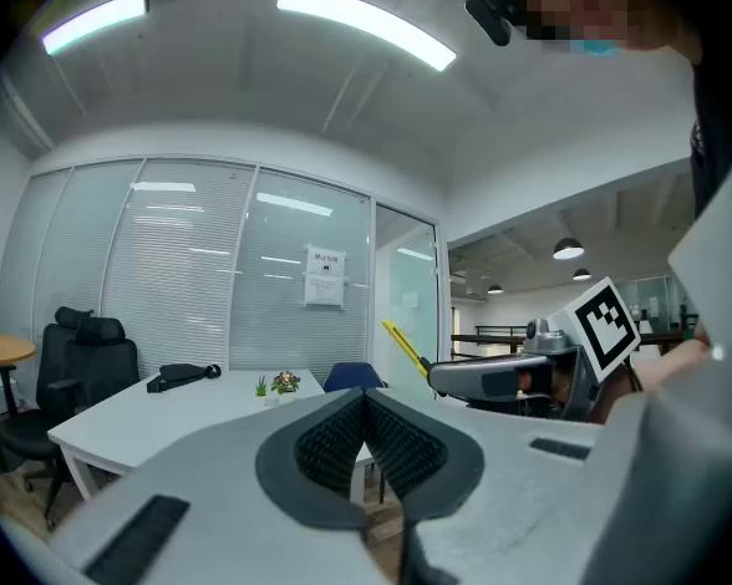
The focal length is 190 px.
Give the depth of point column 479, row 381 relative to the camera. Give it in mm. It's about 132 mm away.
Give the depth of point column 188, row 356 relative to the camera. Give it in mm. It's about 915 mm away.
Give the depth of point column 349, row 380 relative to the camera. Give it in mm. It's about 1171 mm away.
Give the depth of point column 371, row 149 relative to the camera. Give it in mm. It's about 1851 mm away.
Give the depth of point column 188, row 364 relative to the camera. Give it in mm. It's about 833 mm away.
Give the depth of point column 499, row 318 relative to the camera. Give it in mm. It's about 4203 mm away.
